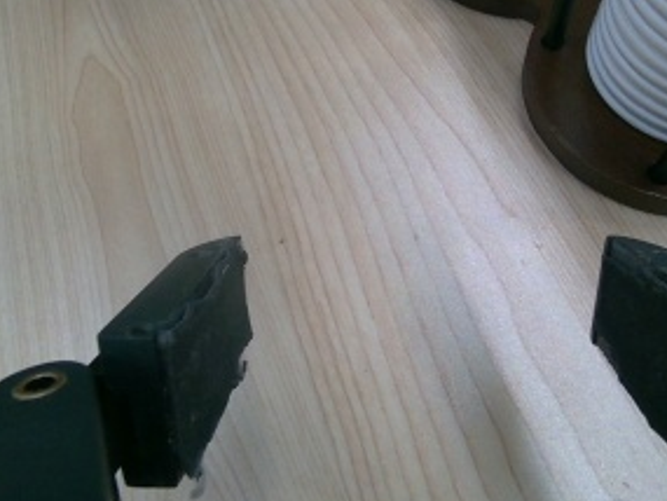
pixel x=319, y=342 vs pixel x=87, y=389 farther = pixel x=319, y=342
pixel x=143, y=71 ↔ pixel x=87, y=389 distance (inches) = 7.5
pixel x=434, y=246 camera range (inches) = 6.7
